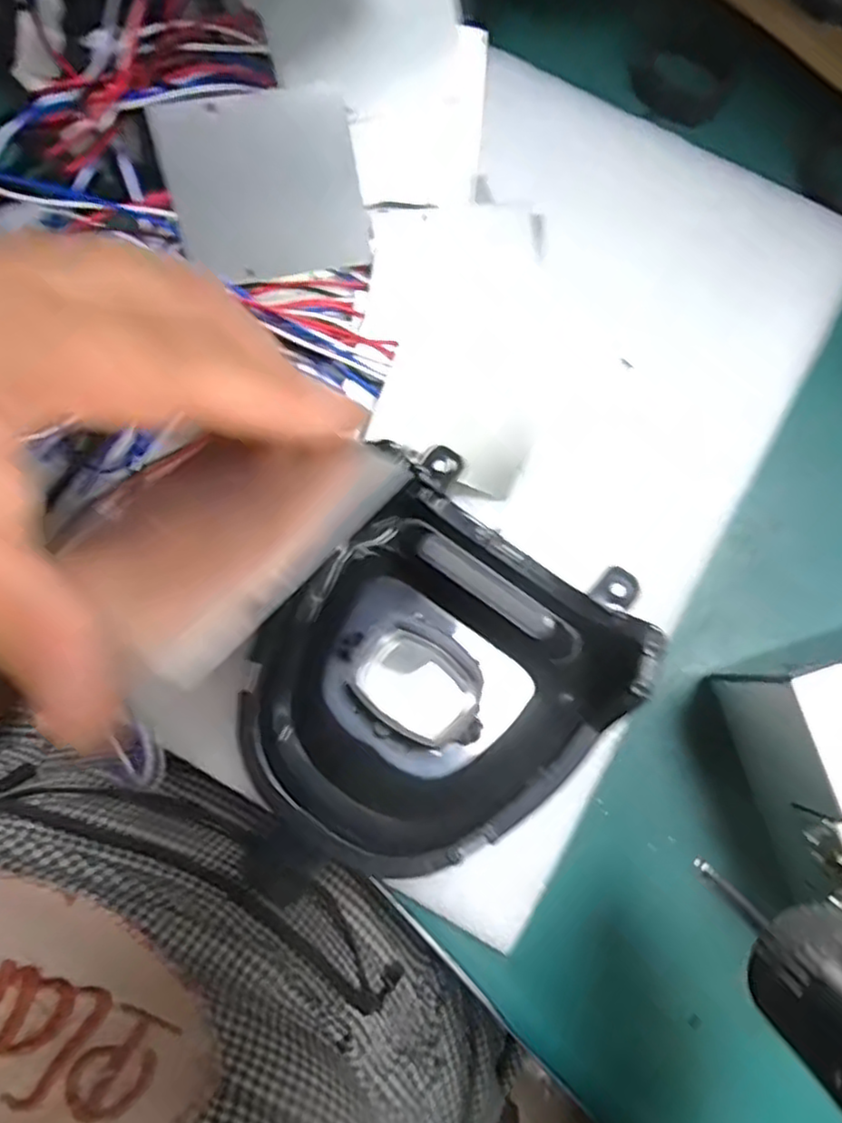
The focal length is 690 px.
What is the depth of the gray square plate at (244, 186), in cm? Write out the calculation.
Edge pixels: (171, 197), (357, 170)
Actual span ≈ 6.9 cm
Span in pixels = √((357 - 171)² + (197 - 170)²) = 188 px
Distance = focal length × actual span / span in pixels = 690 × 6.9 / 188 = 25.3 cm
